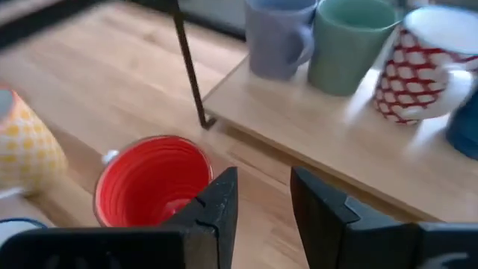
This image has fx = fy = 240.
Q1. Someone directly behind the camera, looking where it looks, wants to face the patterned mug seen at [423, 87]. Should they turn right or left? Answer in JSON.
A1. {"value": "right"}

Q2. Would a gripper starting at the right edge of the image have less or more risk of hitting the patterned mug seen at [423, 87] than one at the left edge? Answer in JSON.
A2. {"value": "more"}

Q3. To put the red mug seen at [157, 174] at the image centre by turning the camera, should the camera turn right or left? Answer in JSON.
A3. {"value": "left"}

